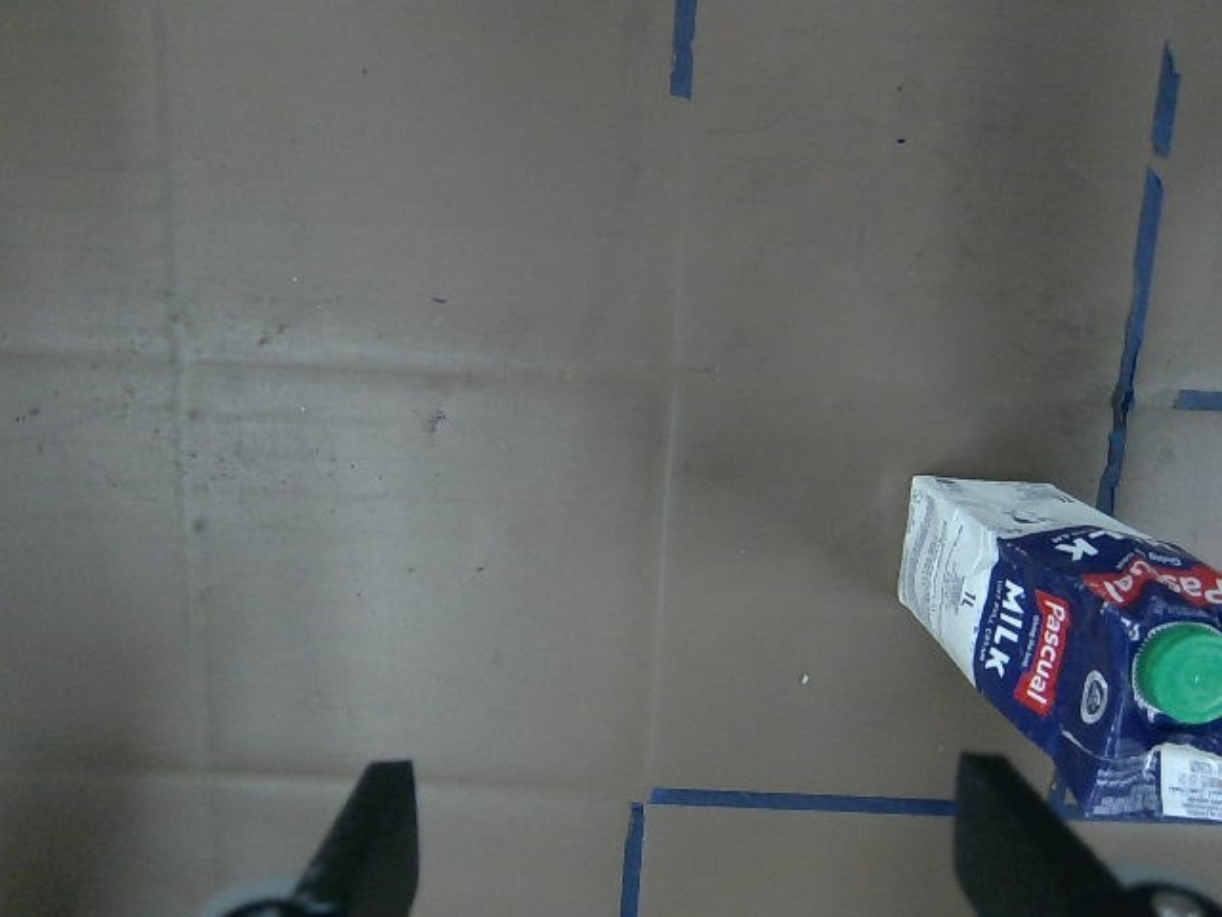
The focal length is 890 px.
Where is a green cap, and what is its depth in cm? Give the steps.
Location: (1177, 667)
Opposite edges: (1178, 623), (1178, 719)
Size in pixels = 719 - 623 = 96 px
Real size ≈ 3.0 cm
Depth = focal length · real size / size in pixels = 890 · 3.0 / 96 = 27.8 cm
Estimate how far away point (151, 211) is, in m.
0.433
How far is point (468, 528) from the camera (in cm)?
46.7
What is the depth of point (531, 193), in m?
0.433
